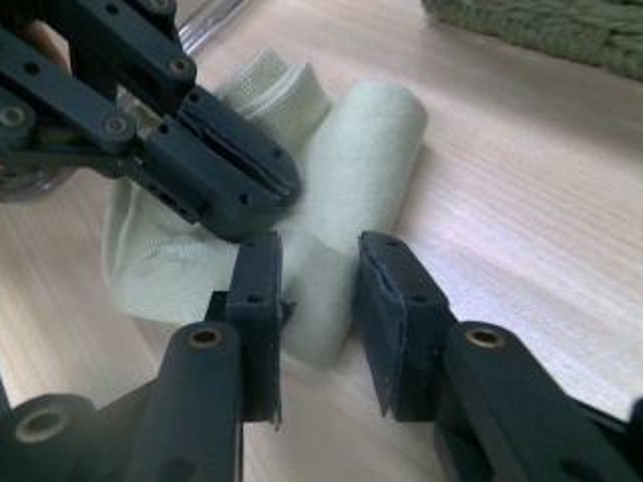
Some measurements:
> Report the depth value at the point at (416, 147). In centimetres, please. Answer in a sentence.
Its depth is about 12.6 cm.
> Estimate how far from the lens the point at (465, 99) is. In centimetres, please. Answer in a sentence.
It's roughly 14.2 cm from the lens.
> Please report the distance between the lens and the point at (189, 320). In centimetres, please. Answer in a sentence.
It's about 10.4 cm away.
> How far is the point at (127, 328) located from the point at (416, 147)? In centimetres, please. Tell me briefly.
~10.7 cm
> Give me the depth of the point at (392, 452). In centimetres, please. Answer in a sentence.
The point at (392, 452) sits about 10.2 cm away.
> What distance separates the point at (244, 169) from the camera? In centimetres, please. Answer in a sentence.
The camera is 12.3 cm from the point at (244, 169).
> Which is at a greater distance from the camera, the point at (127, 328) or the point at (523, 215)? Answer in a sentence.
The point at (127, 328), it's more distant.
